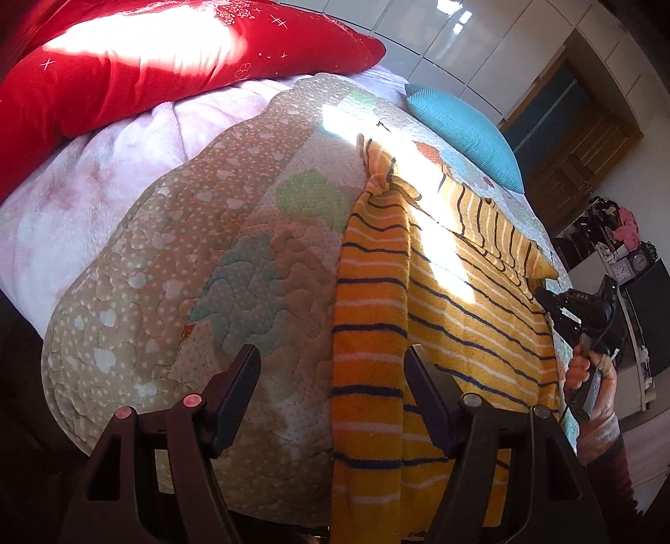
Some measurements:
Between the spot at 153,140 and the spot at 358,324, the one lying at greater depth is the spot at 153,140.
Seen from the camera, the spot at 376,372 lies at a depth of 13.8 centimeters.
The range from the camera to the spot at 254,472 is 11.4 centimeters.
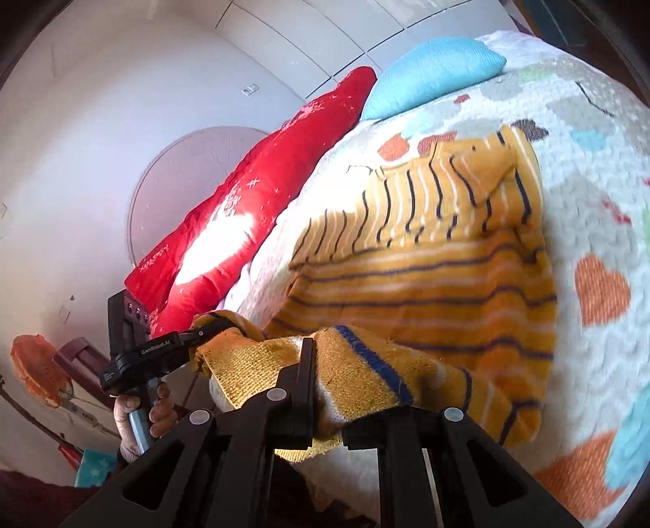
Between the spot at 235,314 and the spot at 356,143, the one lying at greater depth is the spot at 356,143.
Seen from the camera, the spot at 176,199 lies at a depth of 129.2 centimeters.
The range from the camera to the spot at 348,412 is 7.2 centimeters.
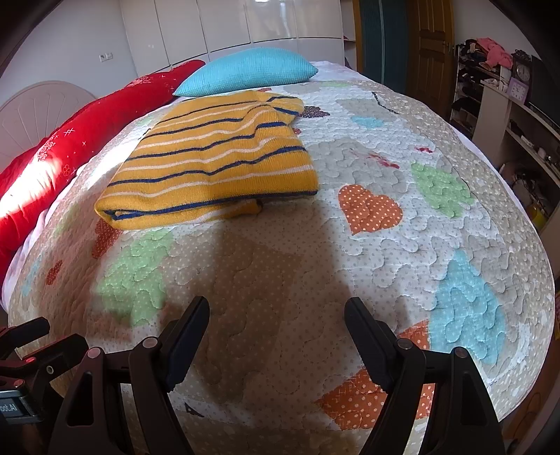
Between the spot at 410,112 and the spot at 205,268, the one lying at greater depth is the spot at 410,112.
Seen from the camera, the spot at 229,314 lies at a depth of 13.0 centimeters.
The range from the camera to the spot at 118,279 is 15.4 centimeters.
